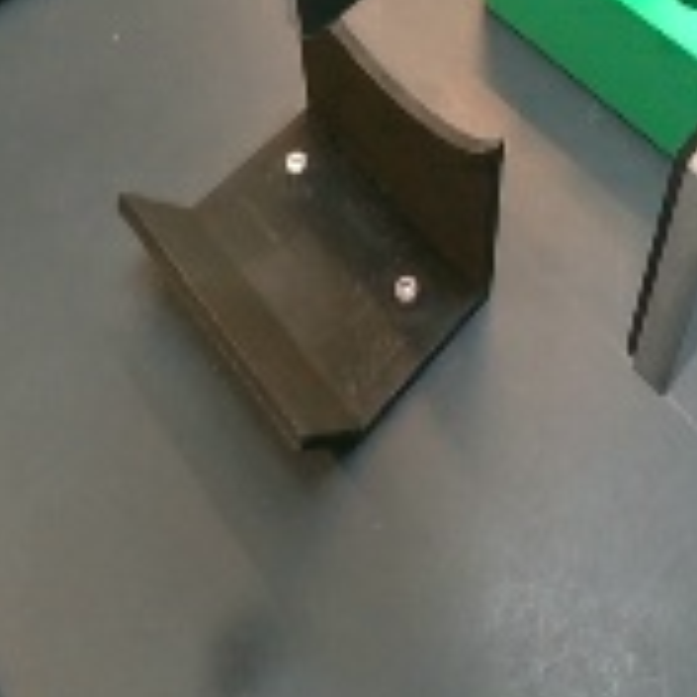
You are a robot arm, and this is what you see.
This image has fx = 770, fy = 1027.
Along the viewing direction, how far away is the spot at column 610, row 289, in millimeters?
roughly 334 millimetres
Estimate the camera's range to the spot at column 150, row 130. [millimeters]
roughly 395 millimetres
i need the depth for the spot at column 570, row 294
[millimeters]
roughly 335 millimetres
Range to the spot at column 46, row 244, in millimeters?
roughly 372 millimetres
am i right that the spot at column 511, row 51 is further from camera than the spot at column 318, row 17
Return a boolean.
true
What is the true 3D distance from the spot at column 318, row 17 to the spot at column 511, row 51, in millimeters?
roughly 258 millimetres
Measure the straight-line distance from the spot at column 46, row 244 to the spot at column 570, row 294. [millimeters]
roughly 240 millimetres
